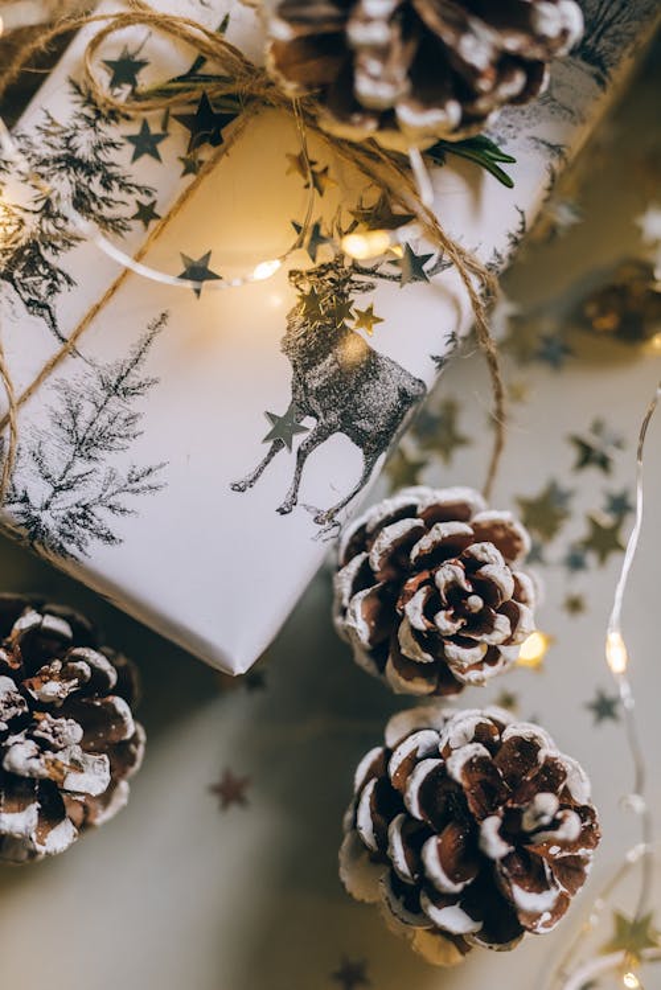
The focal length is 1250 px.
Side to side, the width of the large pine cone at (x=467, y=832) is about 5 cm.
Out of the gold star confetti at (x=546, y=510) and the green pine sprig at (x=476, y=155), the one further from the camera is the gold star confetti.
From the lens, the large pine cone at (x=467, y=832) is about 23 cm away.
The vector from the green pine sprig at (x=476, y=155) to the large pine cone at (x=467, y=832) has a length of 13 cm.
